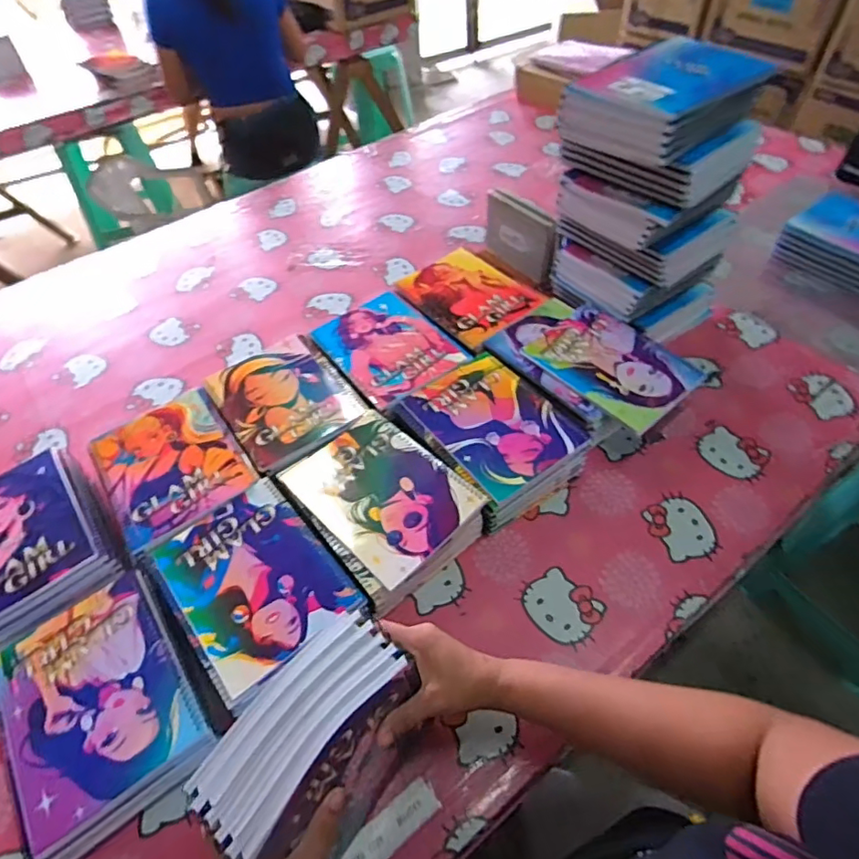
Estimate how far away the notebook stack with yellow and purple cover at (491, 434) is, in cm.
71.2
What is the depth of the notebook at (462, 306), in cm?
85.2
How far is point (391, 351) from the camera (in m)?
0.785
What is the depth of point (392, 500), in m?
0.618
